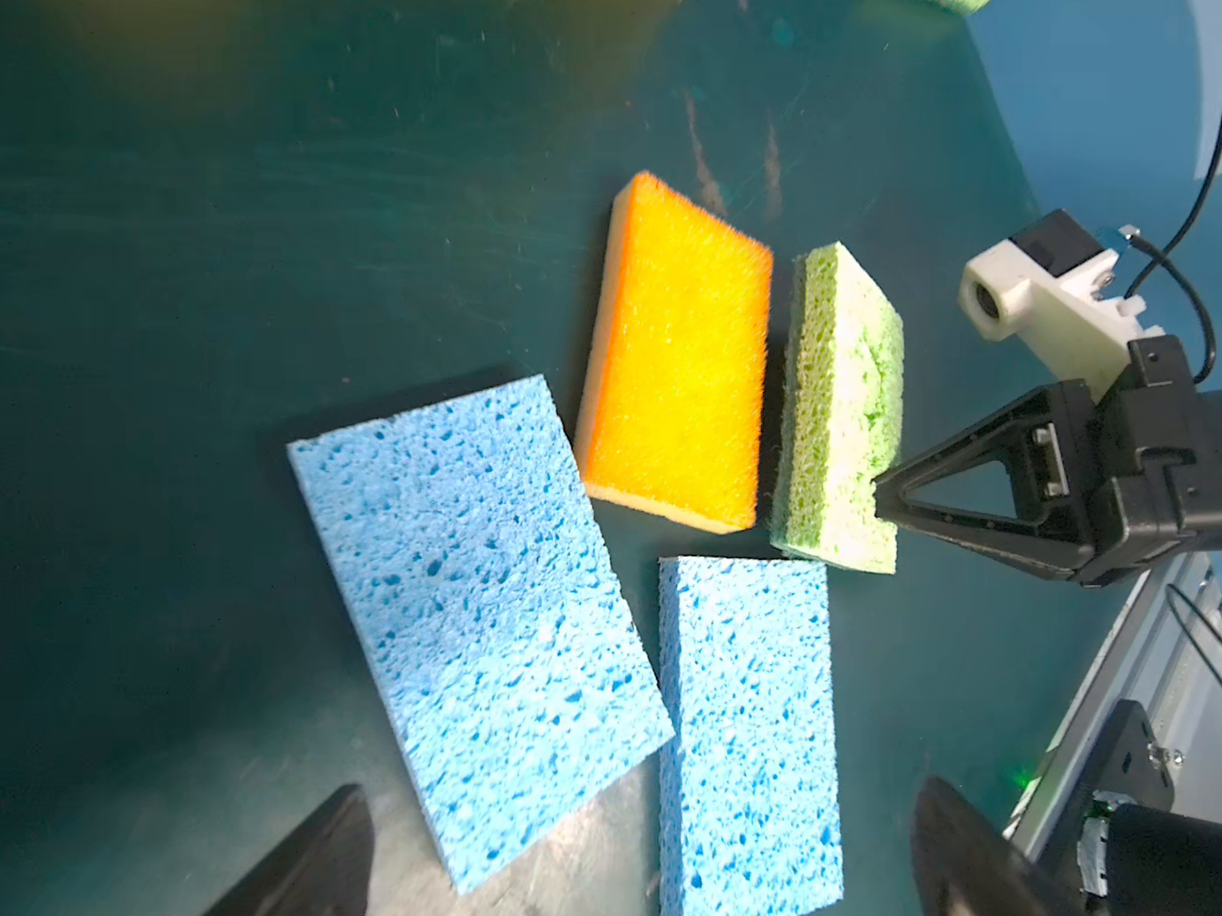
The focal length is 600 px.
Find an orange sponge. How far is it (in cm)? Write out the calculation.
Pixel: (667, 432)
Edge pixels: (659, 513), (708, 215)
Apparent size = √((708 − 659)² + (513 − 215)²) = 302 px
Actual size ≈ 11.3 cm
Depth = focal length × actual size ÷ apparent size = 600 × 11.3 ÷ 302 = 22.5 cm
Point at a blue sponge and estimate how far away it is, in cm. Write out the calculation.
Pixel: (448, 502)
Edge pixels: (413, 410), (567, 812)
Apparent size = √((567 − 413)² + (812 − 410)²) = 430 px
Actual size ≈ 11.8 cm
Depth = focal length × actual size ÷ apparent size = 600 × 11.8 ÷ 430 = 16.5 cm
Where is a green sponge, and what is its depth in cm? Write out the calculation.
Pixel: (845, 335)
Edge pixels: (832, 564), (846, 250)
Apparent size = √((846 − 832)² + (564 − 250)²) = 314 px
Actual size ≈ 12.6 cm
Depth = focal length × actual size ÷ apparent size = 600 × 12.6 ÷ 314 = 24.1 cm
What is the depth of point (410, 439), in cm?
17.0
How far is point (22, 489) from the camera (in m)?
0.14
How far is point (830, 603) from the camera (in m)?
0.27
